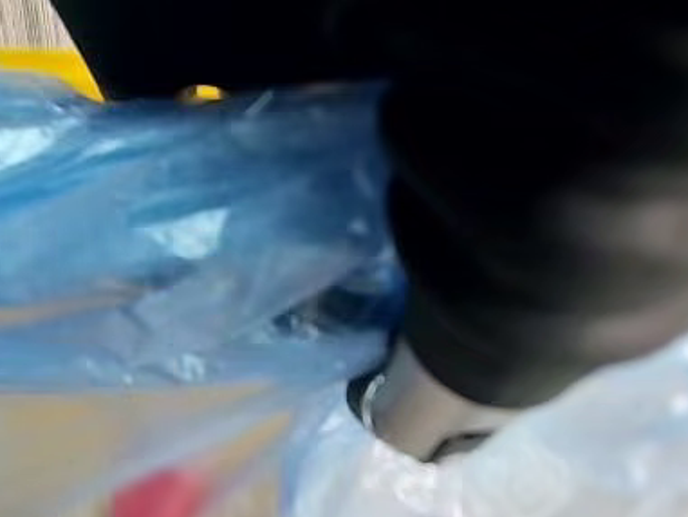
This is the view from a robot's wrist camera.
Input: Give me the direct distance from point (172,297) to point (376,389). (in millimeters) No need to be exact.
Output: Estimated: 40 millimeters.
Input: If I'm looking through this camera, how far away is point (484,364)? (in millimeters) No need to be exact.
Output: Its depth is about 66 millimeters.
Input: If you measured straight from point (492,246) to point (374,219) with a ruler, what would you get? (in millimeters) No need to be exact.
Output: Straight line: 36 millimeters.
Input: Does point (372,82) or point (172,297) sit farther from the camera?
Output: Point (172,297), I'd say.
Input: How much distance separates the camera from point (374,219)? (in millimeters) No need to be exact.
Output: Estimated at 91 millimeters.
